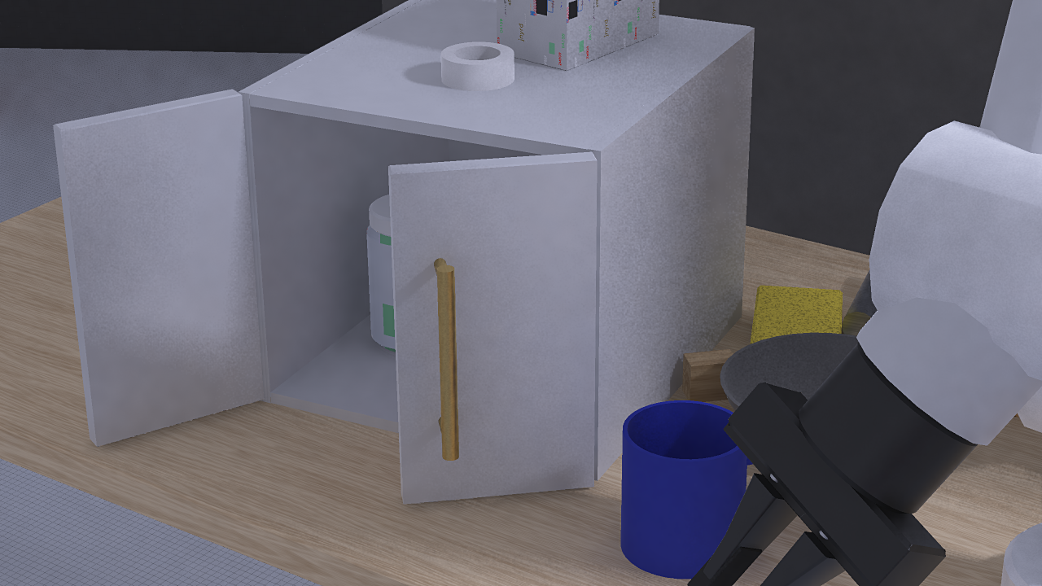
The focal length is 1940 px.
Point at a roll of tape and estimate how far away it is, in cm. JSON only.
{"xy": [477, 66], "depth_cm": 131.8}
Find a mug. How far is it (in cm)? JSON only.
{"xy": [676, 491], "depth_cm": 118.5}
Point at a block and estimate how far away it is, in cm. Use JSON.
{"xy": [704, 375], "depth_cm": 141.2}
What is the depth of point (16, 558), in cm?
268.9
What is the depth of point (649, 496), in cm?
119.5
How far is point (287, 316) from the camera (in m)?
1.425
